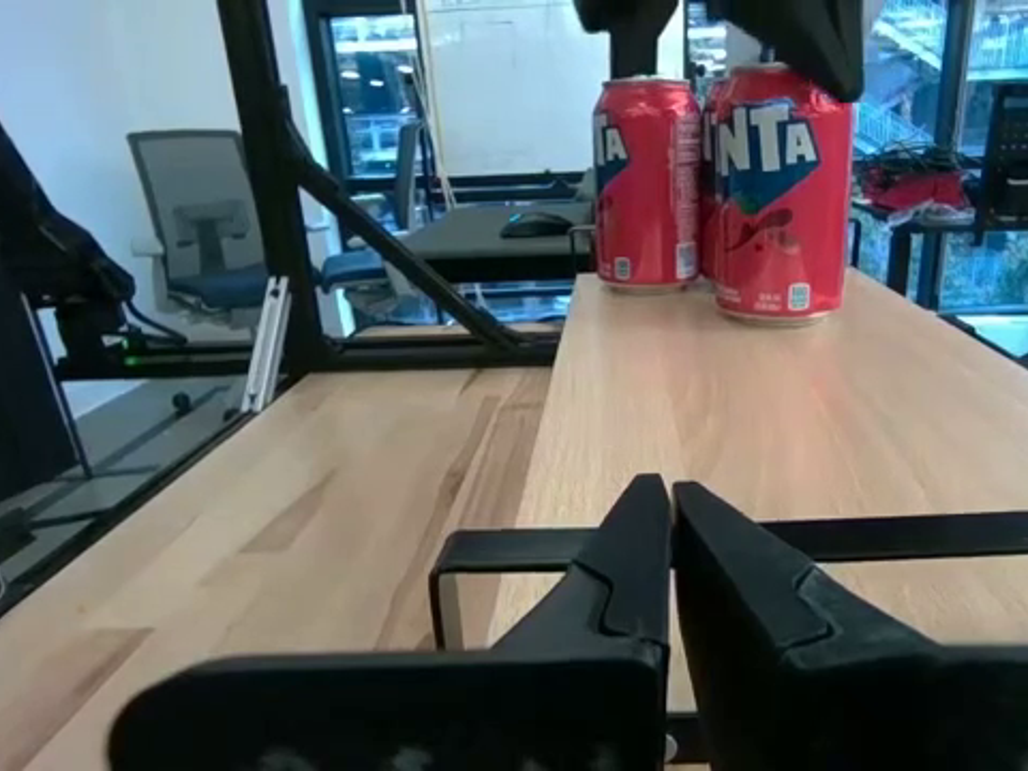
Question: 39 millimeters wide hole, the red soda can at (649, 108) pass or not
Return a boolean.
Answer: false

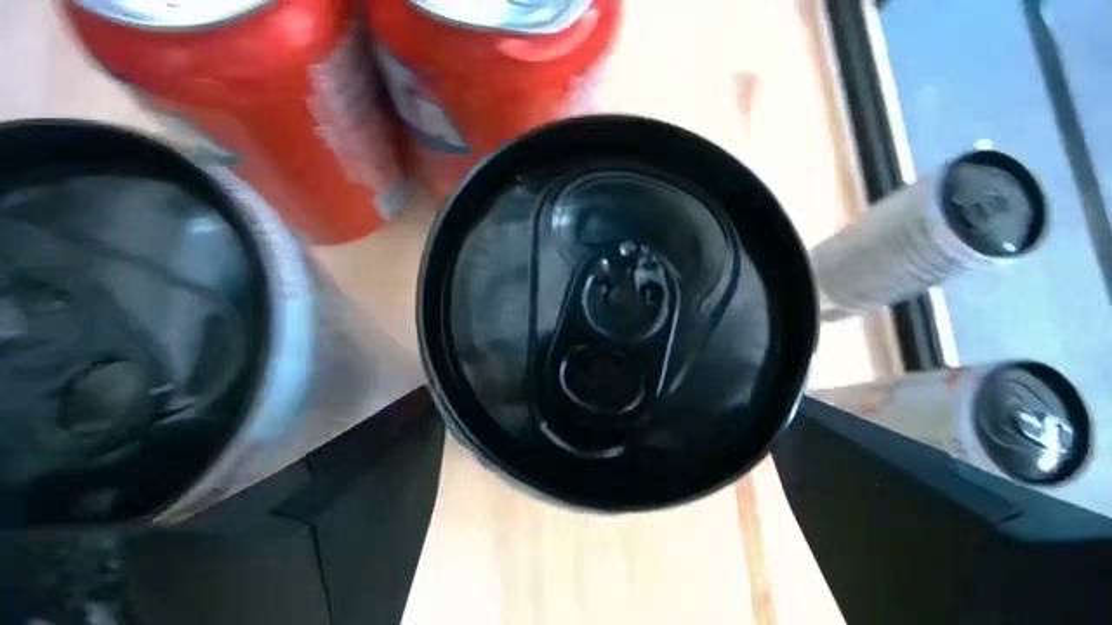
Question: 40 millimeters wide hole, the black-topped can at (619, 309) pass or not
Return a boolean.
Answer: false

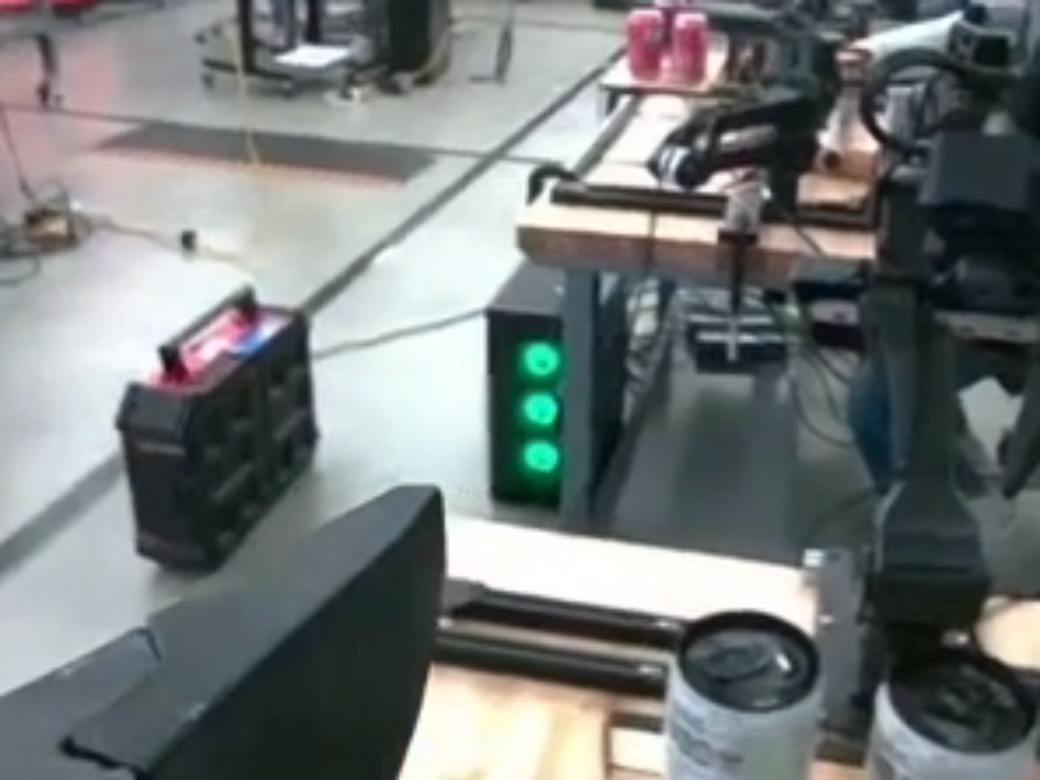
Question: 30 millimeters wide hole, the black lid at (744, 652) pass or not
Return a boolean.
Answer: false

